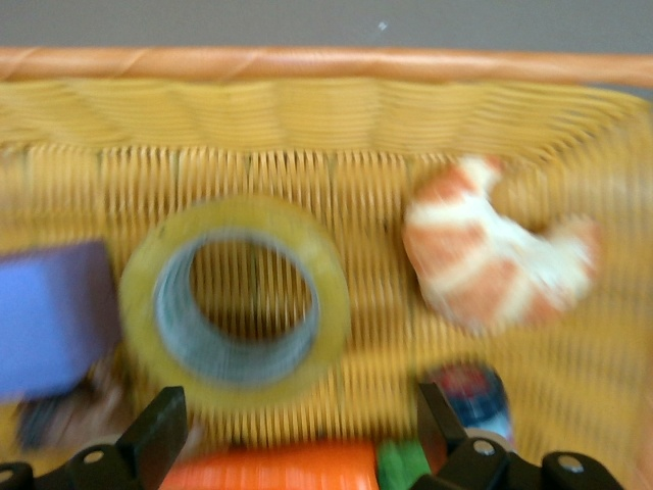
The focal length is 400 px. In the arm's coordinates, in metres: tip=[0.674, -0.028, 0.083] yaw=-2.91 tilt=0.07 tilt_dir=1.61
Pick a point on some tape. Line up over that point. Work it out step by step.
Tape: at (225, 373)
Where the gripper would land: (306, 357)
Error right in the picture ≈ -0.042 m
Error up in the picture ≈ -0.013 m
Picture right, in the arm's axes = (cos(yaw), sin(yaw)) = (cos(-2.91), sin(-2.91)) = (-0.973, -0.230)
Picture up, in the arm's axes = (-sin(yaw), cos(yaw)) = (0.230, -0.973)
Move = error right · picture right + error up · picture up = -0.042 · (-0.973, -0.230) + (-0.013) · (0.230, -0.973) = (0.038, 0.022) m
New position = tip + move = (0.674, -0.028) + (0.038, 0.022) = (0.712, -0.006) m
Length of the move = √(0.038² + 0.022²) = 0.044 m
Already lined up (within 0.02 m)? 0.044 ≥ 0.02, so no
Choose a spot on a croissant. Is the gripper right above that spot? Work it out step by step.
Croissant: at (491, 276)
Where the gripper would land: (306, 357)
Error right in the picture ≈ 0.089 m
Error up in the picture ≈ 0.039 m
Picture right, in the arm's axes = (cos(yaw), sin(yaw)) = (cos(-2.91), sin(-2.91)) = (-0.973, -0.230)
Picture up, in the arm's axes = (-sin(yaw), cos(yaw)) = (0.230, -0.973)
Move = error right · picture right + error up · picture up = 0.089 · (-0.973, -0.230) + 0.039 · (0.230, -0.973) = (-0.078, -0.058) m
New position = tip + move = (0.674, -0.028) + (-0.078, -0.058) = (0.596, -0.086) m
Length of the move = √((-0.078)² + (-0.058)²) = 0.097 m
Lined up (within 0.02 m)? 0.097 ≥ 0.02, so no
